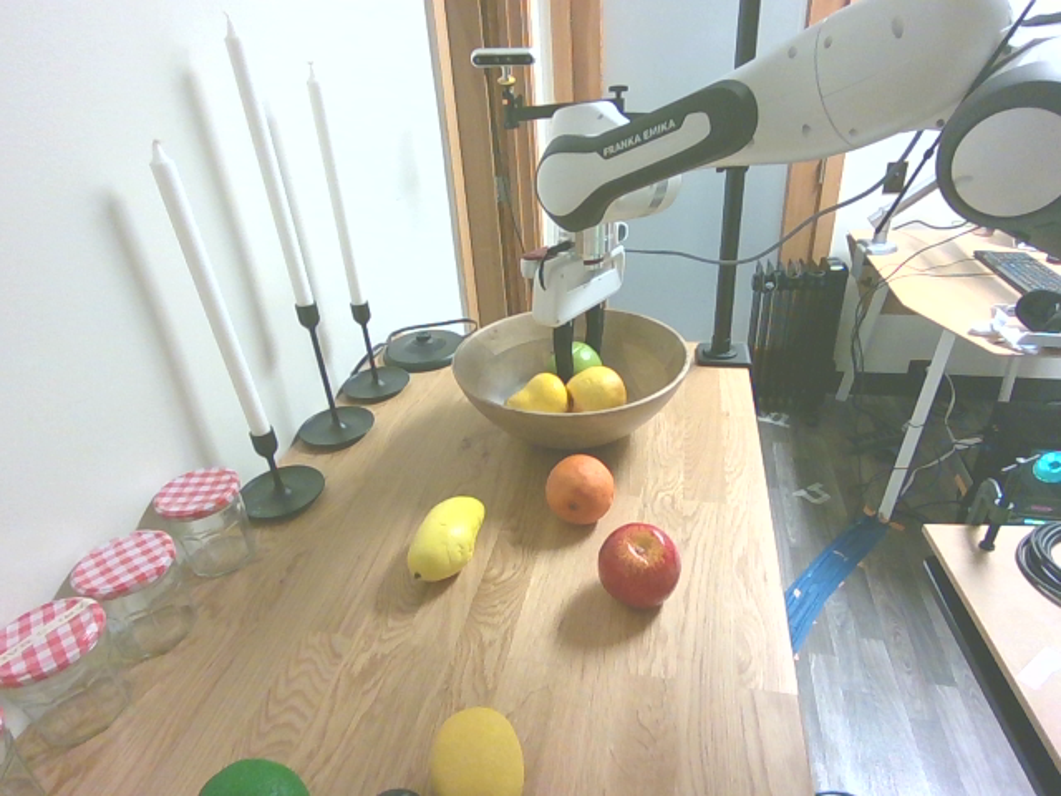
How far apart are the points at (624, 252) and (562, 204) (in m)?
0.257
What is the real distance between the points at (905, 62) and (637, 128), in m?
0.218
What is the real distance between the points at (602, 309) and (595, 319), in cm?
1.7
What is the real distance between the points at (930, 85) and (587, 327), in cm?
52.1
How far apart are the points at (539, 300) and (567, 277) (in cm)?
4.7
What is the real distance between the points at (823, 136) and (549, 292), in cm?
34.4
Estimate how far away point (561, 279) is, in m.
0.796
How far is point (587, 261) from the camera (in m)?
0.839
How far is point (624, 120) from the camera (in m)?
0.748
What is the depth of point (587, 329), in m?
0.944
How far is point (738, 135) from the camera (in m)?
0.559
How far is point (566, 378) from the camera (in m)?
0.901
